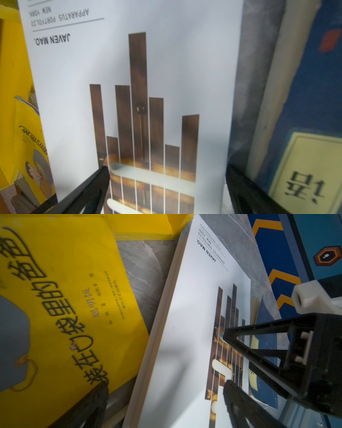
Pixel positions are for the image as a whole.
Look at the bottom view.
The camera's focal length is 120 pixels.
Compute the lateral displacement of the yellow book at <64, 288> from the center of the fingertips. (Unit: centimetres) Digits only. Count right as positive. -8.3
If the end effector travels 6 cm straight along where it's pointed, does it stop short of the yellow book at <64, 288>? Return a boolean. False
